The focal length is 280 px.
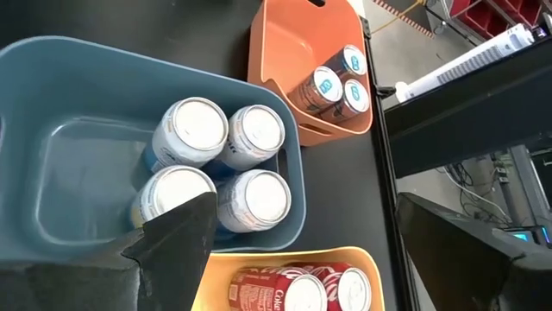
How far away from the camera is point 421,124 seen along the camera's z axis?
4.693 feet

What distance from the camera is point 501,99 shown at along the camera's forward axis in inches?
47.24

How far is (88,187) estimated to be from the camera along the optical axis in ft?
0.990

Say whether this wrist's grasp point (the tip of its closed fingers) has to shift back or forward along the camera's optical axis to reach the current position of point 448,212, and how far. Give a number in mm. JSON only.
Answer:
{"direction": "back", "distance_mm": 25}

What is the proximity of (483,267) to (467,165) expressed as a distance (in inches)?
133.45

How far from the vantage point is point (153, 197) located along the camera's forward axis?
230 mm

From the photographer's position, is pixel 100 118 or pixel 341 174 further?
pixel 341 174

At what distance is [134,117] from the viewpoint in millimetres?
334

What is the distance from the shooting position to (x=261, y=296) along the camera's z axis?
28.9 centimetres

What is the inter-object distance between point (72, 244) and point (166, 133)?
15.3cm

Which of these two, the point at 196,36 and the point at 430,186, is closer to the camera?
the point at 196,36

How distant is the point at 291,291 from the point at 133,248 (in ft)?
0.794

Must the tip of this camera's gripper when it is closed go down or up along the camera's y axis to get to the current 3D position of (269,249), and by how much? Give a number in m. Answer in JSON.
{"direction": "down", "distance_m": 0.079}

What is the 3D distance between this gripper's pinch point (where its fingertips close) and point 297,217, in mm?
211

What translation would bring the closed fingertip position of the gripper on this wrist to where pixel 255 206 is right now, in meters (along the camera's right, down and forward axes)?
(-0.036, 0.032, 0.171)

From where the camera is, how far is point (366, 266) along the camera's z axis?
0.356m

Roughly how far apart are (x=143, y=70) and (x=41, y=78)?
8.1 cm

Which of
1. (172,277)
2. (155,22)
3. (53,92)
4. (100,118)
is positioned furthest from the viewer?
(155,22)

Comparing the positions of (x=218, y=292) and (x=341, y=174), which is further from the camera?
(x=341, y=174)

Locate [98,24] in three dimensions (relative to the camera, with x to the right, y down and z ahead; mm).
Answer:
(-241, -174, 365)

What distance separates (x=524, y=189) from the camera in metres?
2.450

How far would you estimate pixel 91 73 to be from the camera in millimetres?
259

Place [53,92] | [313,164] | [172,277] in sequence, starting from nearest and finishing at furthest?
[172,277]
[53,92]
[313,164]

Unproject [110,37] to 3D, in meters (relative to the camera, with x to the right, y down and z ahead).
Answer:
(-0.228, -0.159, 0.369)

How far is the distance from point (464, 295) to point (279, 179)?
0.777 ft

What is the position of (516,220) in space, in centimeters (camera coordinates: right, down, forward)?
(210.0, 57.2, 247.3)

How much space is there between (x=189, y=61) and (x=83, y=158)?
20.6 centimetres
